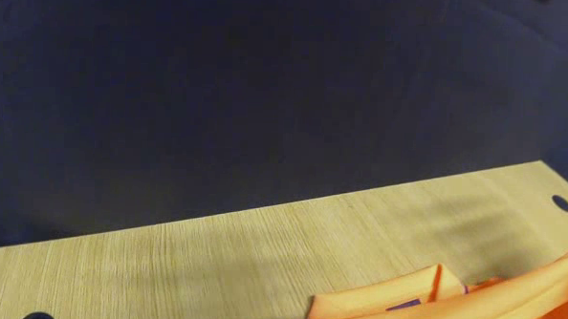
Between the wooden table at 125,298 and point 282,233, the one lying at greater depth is point 282,233.
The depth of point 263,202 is 0.37 metres.
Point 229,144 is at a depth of 0.30 metres.
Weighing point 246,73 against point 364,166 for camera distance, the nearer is point 246,73.
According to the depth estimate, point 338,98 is 0.30 metres from the camera.
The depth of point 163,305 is 0.24 metres.
